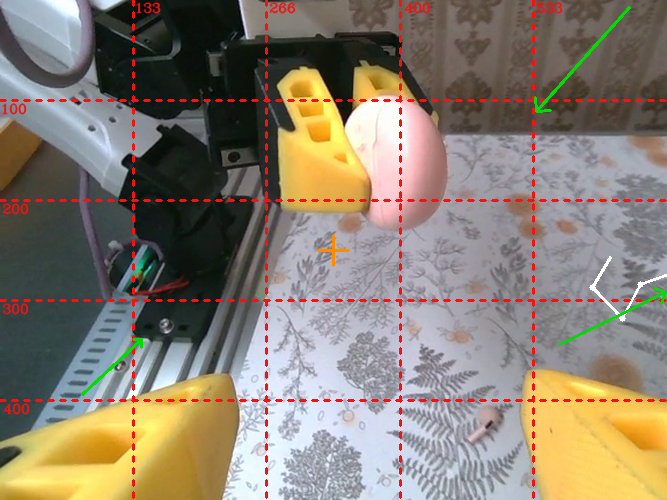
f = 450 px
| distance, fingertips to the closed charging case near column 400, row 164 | 78 millimeters |
